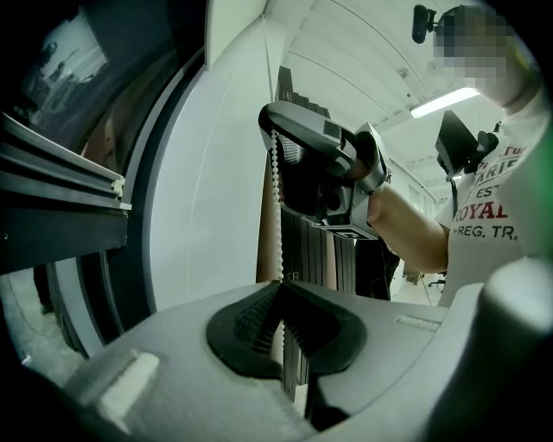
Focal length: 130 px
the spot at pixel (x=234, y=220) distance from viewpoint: 276 millimeters
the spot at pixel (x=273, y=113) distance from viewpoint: 95 millimeters
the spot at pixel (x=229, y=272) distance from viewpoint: 266 millimeters
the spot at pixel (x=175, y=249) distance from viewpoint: 230 millimeters
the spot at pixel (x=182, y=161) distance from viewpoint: 242 millimeters
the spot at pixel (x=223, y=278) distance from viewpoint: 260 millimeters
